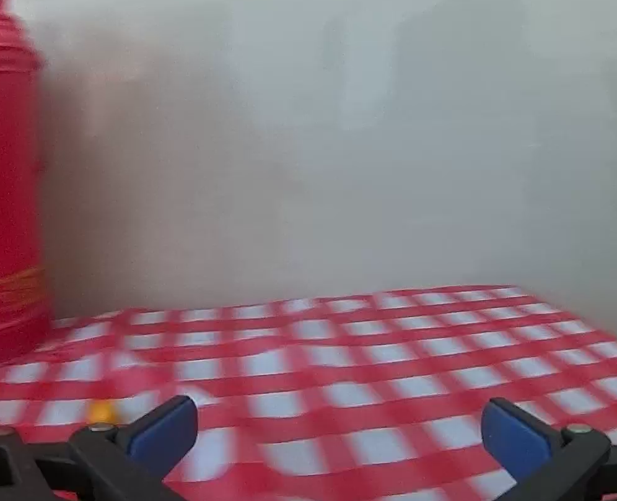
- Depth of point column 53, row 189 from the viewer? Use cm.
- 47.6 cm.
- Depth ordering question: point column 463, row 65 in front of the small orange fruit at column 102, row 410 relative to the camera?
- nope
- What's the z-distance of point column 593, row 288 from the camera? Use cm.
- 68.2 cm.
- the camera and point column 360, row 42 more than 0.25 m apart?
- yep
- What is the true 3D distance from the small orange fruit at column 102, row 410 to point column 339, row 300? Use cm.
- Just about 32.6 cm.
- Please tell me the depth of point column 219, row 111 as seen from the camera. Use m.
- Maybe 0.505 m.
